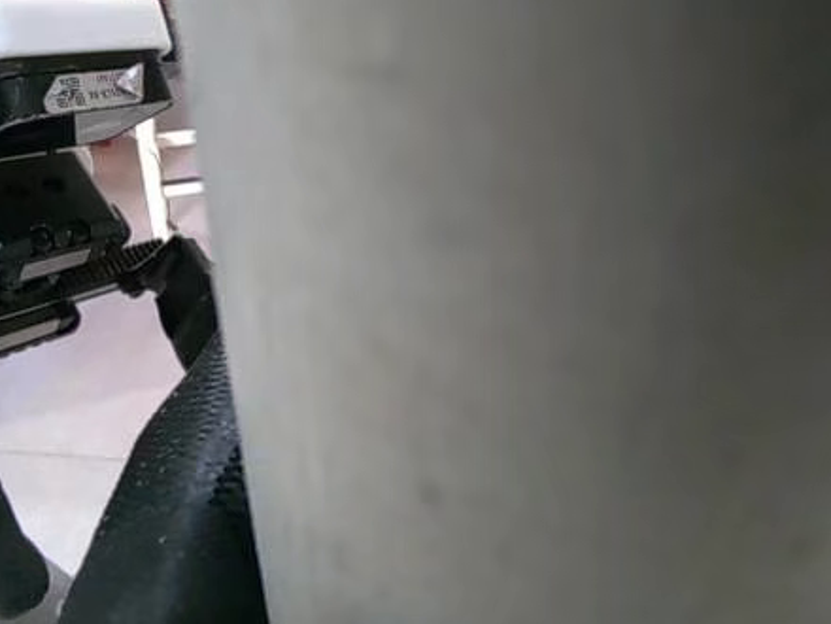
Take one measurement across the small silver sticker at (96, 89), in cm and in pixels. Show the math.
Physical span ~ 1.9 cm
Edge pixels: (44, 96), (142, 84)
Span in pixels = sqrt((142 - 44)**2 + (96 - 84)**2) = 99 px
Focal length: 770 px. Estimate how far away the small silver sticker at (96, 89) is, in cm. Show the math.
Distance from the camera = focal length * physical span / span in pixels = 770 * 1.9 / 99 = 14.8 cm
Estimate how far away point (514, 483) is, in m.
0.056
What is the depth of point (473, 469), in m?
0.056
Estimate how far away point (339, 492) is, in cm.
6.1
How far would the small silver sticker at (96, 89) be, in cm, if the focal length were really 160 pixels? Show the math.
Distance from the camera = focal length * physical span / span in pixels = 160 * 1.9 / 99 = 3.1 cm
